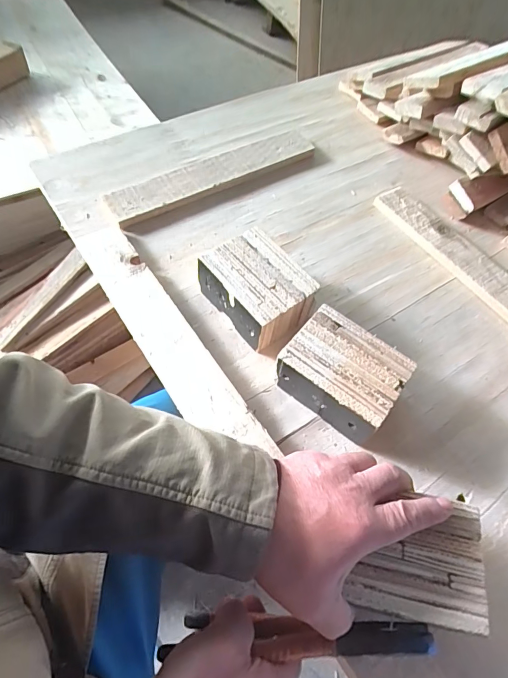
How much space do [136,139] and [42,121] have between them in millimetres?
1071

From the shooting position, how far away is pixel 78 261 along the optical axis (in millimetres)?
1123

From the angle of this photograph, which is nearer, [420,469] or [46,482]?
[46,482]

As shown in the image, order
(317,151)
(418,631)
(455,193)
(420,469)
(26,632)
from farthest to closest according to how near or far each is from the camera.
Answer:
1. (317,151)
2. (455,193)
3. (420,469)
4. (418,631)
5. (26,632)

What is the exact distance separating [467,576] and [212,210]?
55.5 centimetres

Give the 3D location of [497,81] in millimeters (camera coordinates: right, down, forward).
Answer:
(335, -354, 552)

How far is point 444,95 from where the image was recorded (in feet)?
2.090

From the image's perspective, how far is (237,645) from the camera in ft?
0.863

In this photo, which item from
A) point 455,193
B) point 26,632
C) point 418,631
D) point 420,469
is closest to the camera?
point 26,632

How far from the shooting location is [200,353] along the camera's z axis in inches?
17.92

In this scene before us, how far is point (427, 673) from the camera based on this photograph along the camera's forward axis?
320 millimetres

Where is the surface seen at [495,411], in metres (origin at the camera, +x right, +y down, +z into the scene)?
(0.283, 0.085, 0.470)

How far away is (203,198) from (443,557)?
22.21 inches

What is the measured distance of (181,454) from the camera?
0.905 ft

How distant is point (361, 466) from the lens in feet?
1.062

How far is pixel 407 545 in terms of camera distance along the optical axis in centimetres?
31.1

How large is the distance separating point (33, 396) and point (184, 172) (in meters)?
0.508

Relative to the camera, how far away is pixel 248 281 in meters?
0.465

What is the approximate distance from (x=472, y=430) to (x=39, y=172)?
0.701 meters

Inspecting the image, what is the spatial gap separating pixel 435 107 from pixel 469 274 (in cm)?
30.4

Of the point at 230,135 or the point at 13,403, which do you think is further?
the point at 230,135

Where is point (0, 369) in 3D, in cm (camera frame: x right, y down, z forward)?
(-16.7, 2.0, 26.4)

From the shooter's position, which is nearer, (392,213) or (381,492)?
(381,492)
